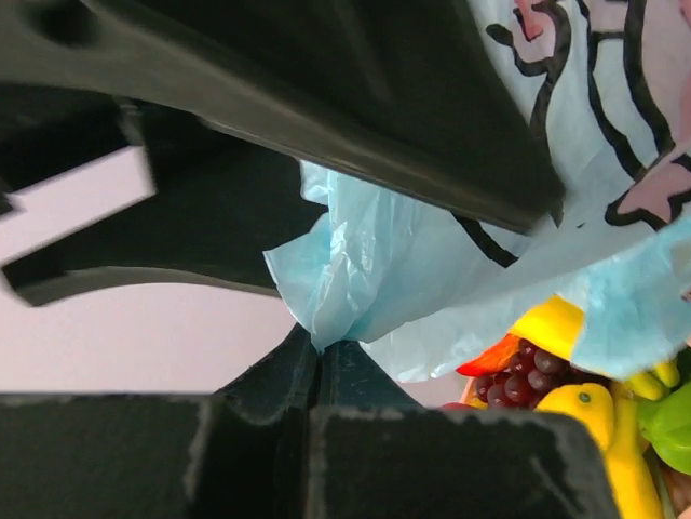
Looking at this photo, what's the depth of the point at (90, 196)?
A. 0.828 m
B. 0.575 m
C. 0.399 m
B.
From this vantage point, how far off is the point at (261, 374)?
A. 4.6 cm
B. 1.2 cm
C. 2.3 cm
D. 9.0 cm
D.
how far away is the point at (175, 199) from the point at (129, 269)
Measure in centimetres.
2.6 cm
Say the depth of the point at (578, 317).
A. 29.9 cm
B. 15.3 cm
A.
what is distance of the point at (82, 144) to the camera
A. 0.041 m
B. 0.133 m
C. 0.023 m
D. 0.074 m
B.
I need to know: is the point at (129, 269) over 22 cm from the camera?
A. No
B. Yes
A.
